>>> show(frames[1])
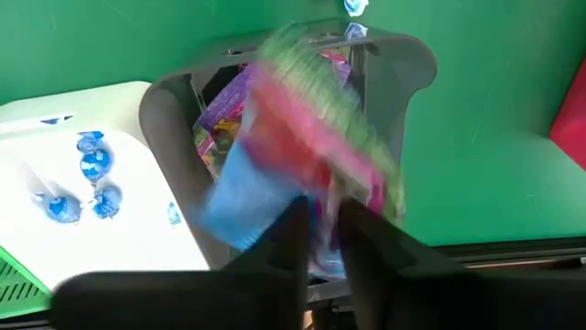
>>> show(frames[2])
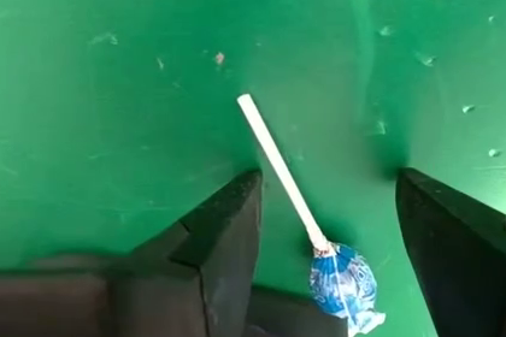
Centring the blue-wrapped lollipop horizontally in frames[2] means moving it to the left.
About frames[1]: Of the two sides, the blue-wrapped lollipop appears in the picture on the left.
